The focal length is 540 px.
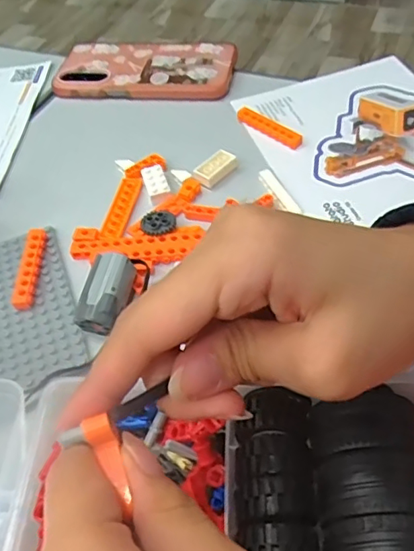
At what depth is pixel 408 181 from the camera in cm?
38.7

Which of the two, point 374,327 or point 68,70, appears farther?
point 68,70

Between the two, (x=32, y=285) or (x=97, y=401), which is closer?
(x=97, y=401)

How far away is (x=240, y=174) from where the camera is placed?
418 millimetres

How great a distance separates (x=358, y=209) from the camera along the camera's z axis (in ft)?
1.228

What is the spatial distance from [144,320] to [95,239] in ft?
0.739

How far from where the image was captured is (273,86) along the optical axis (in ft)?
1.620

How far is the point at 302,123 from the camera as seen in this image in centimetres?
44.0

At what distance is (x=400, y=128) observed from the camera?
42.9 cm

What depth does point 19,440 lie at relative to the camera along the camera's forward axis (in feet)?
0.727

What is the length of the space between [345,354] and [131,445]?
0.074m

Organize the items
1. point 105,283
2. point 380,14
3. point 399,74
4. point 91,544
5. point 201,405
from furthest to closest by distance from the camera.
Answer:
point 380,14
point 399,74
point 105,283
point 201,405
point 91,544

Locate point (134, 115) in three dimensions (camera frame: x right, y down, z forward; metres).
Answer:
(-0.065, -0.144, 0.483)

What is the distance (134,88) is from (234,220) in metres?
0.369

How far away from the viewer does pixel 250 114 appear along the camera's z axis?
1.459 ft

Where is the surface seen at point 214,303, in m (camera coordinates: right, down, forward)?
(0.002, 0.008, 0.157)

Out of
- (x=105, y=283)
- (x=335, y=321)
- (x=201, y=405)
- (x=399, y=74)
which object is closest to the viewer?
(x=335, y=321)

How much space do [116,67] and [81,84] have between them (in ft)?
0.128

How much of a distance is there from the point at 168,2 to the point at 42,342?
1.780 m

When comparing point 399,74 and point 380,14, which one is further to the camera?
point 380,14

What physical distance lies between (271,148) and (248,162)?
2.2cm

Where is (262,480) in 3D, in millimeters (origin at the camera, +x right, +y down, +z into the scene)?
(20, 76, 199)

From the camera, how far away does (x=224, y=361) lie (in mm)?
178
